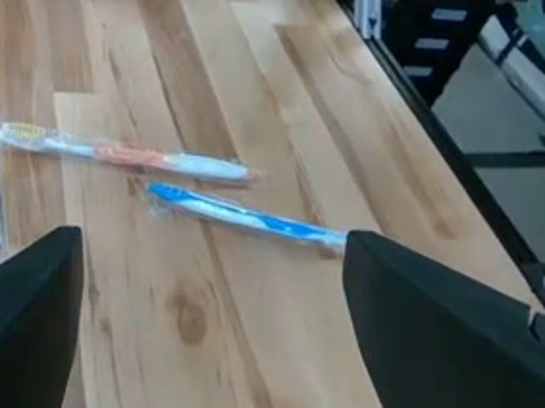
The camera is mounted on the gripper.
Query: Need to know how much deeper the spot at (499, 118) is than the spot at (218, 355).
Result: 197 centimeters
Query: I'd like the distance from the camera to the spot at (467, 93).
Result: 238 centimeters
Query: Give me the depth of the spot at (517, 85).
Result: 254 centimeters
Query: need distance the spot at (503, 52) to the spot at (218, 355)
Result: 265 centimeters
Query: Tell me the distance between the camera and the spot at (151, 364).
Result: 34 centimeters
Query: Guess how far the spot at (22, 231) is from the lens.
Result: 37 centimeters
Query: depth from camera for the spot at (503, 52)
Result: 272 centimeters
